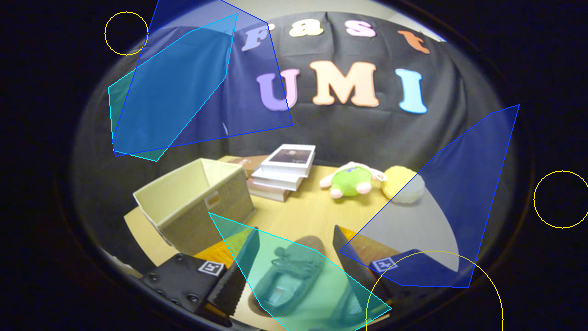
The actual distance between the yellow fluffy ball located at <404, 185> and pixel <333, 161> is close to 53 centimeters.
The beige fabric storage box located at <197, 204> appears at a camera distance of 22 centimeters.
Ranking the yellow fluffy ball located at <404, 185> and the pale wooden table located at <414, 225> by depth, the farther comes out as the yellow fluffy ball.
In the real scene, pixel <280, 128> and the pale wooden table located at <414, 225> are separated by 92 centimeters, point to point.
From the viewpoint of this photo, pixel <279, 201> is 48 centimeters away.
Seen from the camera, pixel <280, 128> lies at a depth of 94 centimeters.
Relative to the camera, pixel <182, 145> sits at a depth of 72 centimeters.
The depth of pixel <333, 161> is 91 centimeters.
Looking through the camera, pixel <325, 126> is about 83 centimeters away.
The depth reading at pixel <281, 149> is 69 centimeters.
